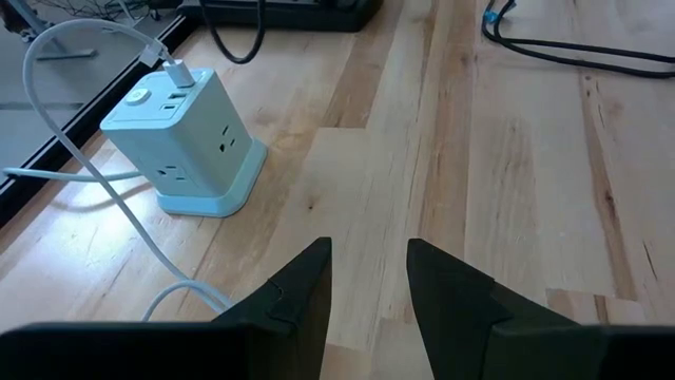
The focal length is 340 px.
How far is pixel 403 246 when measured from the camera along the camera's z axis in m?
0.224

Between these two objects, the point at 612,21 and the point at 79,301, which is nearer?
the point at 79,301

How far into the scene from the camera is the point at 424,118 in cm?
29.7

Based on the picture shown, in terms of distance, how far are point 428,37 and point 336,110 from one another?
0.147 metres

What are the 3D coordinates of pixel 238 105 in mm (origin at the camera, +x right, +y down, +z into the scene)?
(-109, -95, 367)

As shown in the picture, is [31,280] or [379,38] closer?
[31,280]

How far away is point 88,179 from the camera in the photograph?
0.314 meters

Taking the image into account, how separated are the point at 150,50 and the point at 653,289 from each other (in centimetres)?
32.1

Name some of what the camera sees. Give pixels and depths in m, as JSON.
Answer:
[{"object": "pale green power cube", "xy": [185, 144], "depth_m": 0.224}, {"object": "white USB plug", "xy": [177, 72], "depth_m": 0.228}]

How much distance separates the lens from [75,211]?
0.311 meters

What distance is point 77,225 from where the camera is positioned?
299mm

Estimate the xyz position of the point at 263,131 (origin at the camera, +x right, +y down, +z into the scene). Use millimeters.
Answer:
(-74, -60, 331)

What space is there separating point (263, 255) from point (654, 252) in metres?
0.237

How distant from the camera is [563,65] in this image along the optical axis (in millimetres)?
305

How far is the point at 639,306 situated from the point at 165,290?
283 mm

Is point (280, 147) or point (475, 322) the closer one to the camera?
point (475, 322)

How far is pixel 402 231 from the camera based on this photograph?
9.11 inches

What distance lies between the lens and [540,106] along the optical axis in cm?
28.0
